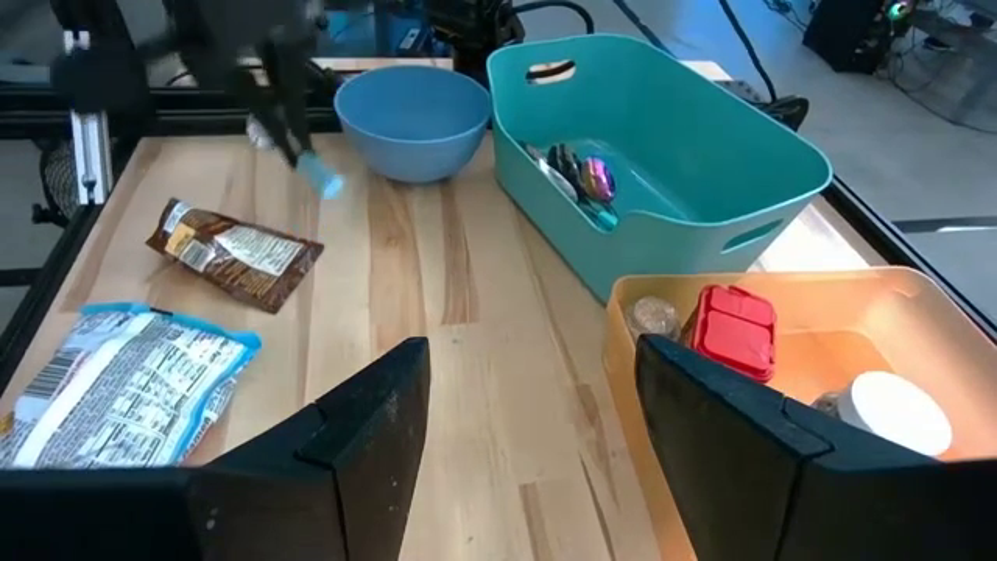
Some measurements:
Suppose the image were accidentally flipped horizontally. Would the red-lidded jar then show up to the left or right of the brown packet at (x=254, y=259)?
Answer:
left
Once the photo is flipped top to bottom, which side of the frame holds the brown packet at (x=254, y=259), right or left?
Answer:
left
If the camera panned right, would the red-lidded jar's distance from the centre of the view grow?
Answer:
no
